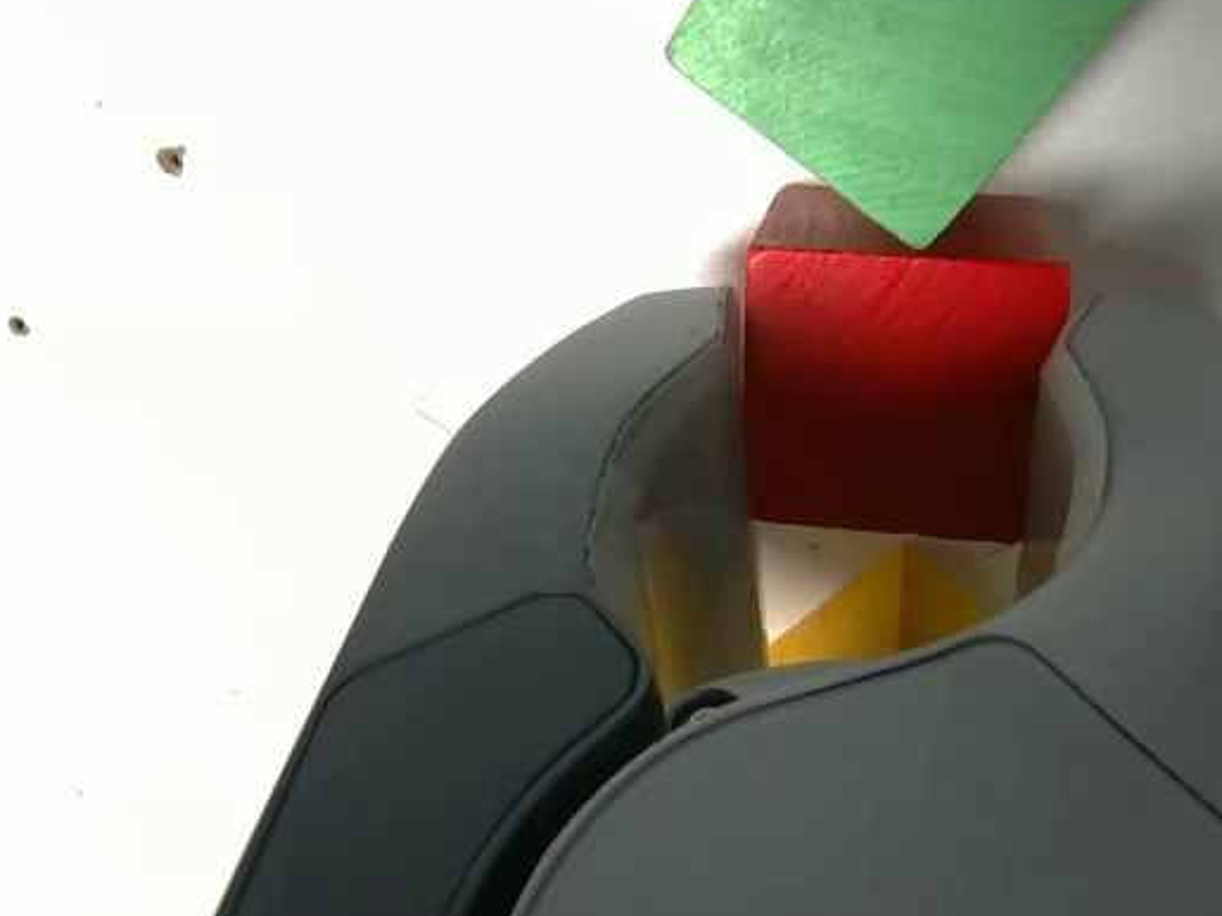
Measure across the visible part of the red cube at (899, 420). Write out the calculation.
Physical size ~ 3.8 cm
Edges: (894, 531), (909, 246)
Size in pixels = sqrt((909 - 894)**2 + (531 - 246)**2) = 285 px
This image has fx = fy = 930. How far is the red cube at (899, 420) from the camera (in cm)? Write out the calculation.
Distance from the camera = focal length * physical size / size in pixels = 930 * 3.8 / 285 = 12.4 cm
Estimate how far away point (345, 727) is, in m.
0.067
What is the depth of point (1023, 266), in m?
0.109
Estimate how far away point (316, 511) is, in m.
0.196
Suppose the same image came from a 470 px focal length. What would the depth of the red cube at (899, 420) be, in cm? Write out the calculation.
Distance from the camera = focal length * physical size / size in pixels = 470 * 3.8 / 285 = 6.3 cm
